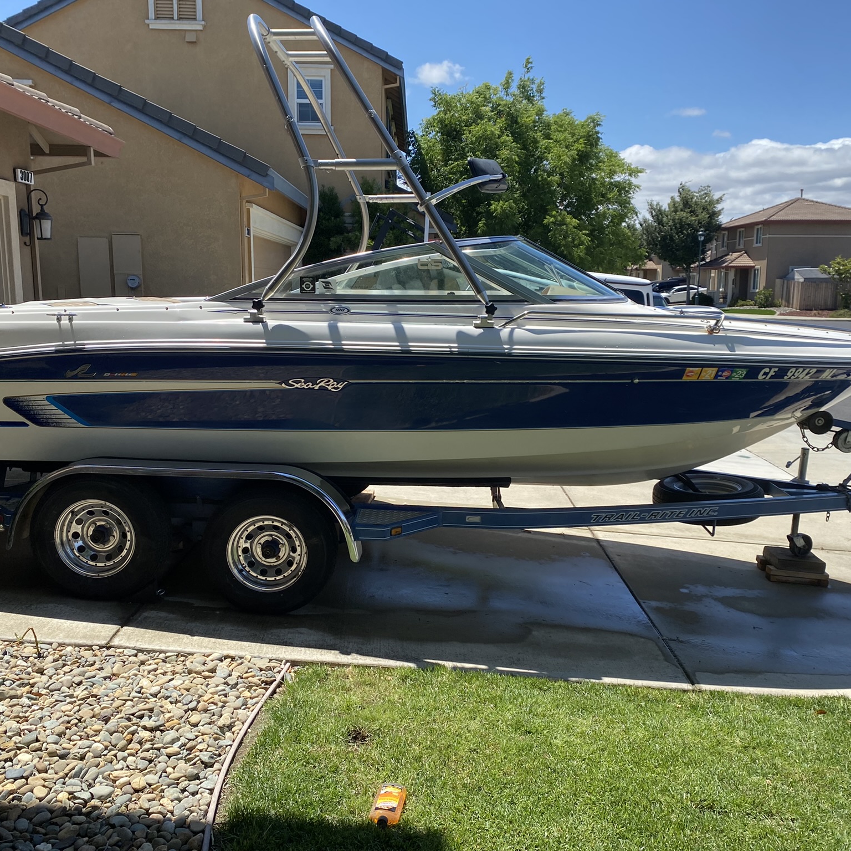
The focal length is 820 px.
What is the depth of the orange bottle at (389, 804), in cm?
285.7
